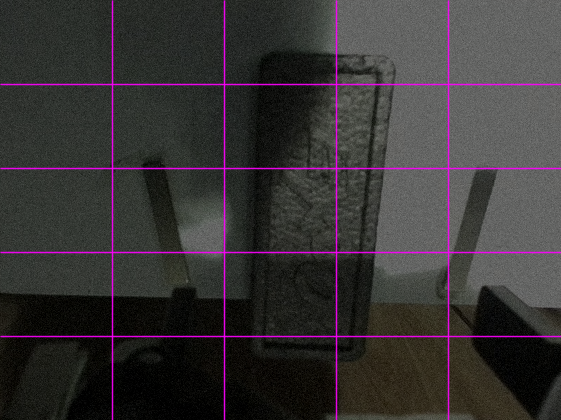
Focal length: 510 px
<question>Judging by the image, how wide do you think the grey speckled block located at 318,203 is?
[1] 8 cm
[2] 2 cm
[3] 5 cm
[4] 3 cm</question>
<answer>[3]</answer>
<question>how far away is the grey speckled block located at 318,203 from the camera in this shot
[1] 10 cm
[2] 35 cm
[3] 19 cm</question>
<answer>[3]</answer>
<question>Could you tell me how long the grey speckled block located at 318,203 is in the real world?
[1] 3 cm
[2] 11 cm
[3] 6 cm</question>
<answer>[2]</answer>
